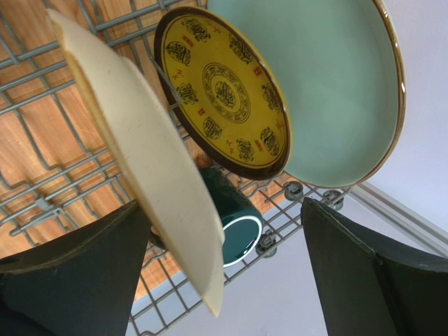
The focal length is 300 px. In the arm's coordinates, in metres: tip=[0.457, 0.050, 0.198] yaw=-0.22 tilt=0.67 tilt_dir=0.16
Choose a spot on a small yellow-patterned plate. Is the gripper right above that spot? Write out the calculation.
Small yellow-patterned plate: pixel (224, 91)
Going straight down, the gripper lands at: (110, 89)
Offset right in the picture ≈ 0.070 m
Offset up in the picture ≈ 0.005 m
Picture right, in the arm's axes = (cos(yaw), sin(yaw)) = (cos(-0.22), sin(-0.22)) = (0.976, -0.218)
Picture up, in the arm's axes = (-sin(yaw), cos(yaw)) = (0.218, 0.976)
Move = offset right × picture right + offset up × picture up = 0.070 × (0.976, -0.218) + 0.005 × (0.218, 0.976) = (0.069, -0.010) m
Goal = tip + move = (0.457, 0.050) + (0.069, -0.010) = (0.526, 0.040) m
Length of the move = √(0.069² + (-0.010)²) = 0.070 m
Lined up (within 0.02 m)? 0.070 ≥ 0.02, so no
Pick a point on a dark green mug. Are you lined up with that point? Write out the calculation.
Dark green mug: pixel (242, 227)
Going straight down, the gripper lands at: (110, 89)
Offset right in the picture ≈ 0.071 m
Offset up in the picture ≈ -0.137 m
Picture right, in the arm's axes = (cos(yaw), sin(yaw)) = (cos(-0.22), sin(-0.22)) = (0.976, -0.218)
Picture up, in the arm's axes = (-sin(yaw), cos(yaw)) = (0.218, 0.976)
Move = offset right × picture right + offset up × picture up = 0.071 × (0.976, -0.218) + (-0.137) × (0.218, 0.976) = (0.039, -0.149) m
Goal = tip + move = (0.457, 0.050) + (0.039, -0.149) = (0.496, -0.099) m
Length of the move = √(0.039² + (-0.149)²) = 0.154 m
Lined up (within 0.02 m)? 0.154 ≥ 0.02, so no
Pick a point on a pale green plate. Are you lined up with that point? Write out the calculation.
Pale green plate: pixel (332, 84)
Going straight down, the gripper lands at: (110, 89)
Offset right in the picture ≈ 0.107 m
Offset up in the picture ≈ 0.026 m
Picture right, in the arm's axes = (cos(yaw), sin(yaw)) = (cos(-0.22), sin(-0.22)) = (0.976, -0.218)
Picture up, in the arm's axes = (-sin(yaw), cos(yaw)) = (0.218, 0.976)
Move = offset right × picture right + offset up × picture up = 0.107 × (0.976, -0.218) + 0.026 × (0.218, 0.976) = (0.110, 0.002) m
Goal = tip + move = (0.457, 0.050) + (0.110, 0.002) = (0.567, 0.052) m
Length of the move = √(0.110² + 0.002²) = 0.110 m
Lined up (within 0.02 m)? 0.110 ≥ 0.02, so no
